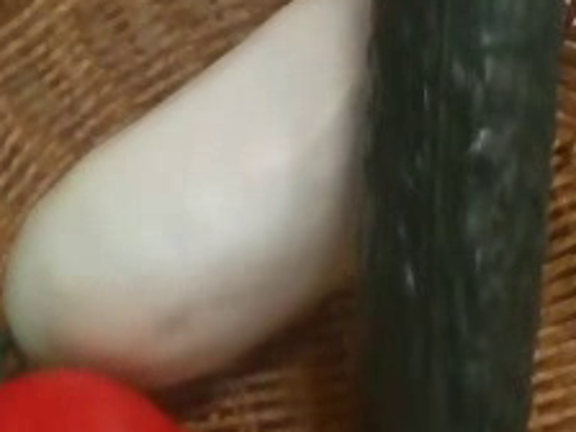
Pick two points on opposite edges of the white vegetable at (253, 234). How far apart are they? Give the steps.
Actual size ≈ 5.6 cm
Endpoints: (157, 105), (308, 307)
Size in the image = √((308 − 157)² + (307 − 105)²) = 252 px
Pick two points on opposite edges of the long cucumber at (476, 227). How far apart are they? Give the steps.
Actual size ≈ 3.5 cm
Endpoints: (367, 220), (546, 232)
Size in the image = √((546 − 367)² + (232 − 220)²) = 179 px
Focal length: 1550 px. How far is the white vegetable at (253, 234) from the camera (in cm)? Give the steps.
Depth = focal length × actual size ÷ size in the image = 1550 × 5.6 ÷ 252 = 34.4 cm
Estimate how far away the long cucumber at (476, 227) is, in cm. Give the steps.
Depth = focal length × actual size ÷ size in the image = 1550 × 3.5 ÷ 179 = 30.3 cm
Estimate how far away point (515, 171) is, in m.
0.30
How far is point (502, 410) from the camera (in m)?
0.30
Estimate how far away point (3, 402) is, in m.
0.32
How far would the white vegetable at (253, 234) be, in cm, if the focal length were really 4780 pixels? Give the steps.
Depth = focal length × actual size ÷ size in the image = 4780 × 5.6 ÷ 252 = 106.2 cm
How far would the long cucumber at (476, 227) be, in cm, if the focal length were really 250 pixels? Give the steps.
Depth = focal length × actual size ÷ size in the image = 250 × 3.5 ÷ 179 = 4.9 cm
